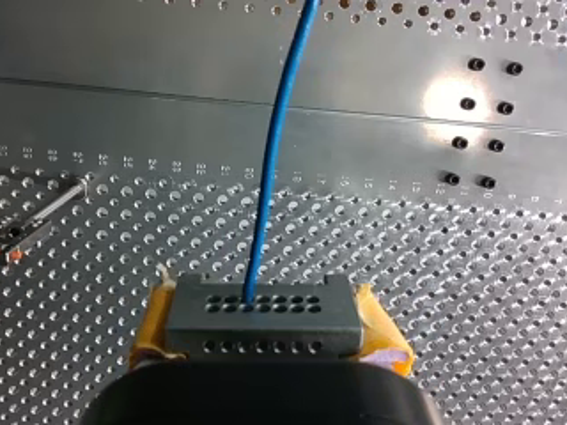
Determine the distance from the surface at column 364, row 55 to the surface at column 206, row 209. Use m.
=> ~0.176 meters
Determine the distance from the surface at column 394, row 280 to the surface at column 119, row 158. Use m.
=> ~0.257 meters
Determine the distance from the surface at column 156, row 273 to the surface at column 318, row 208. Use m.
=> ~0.151 meters
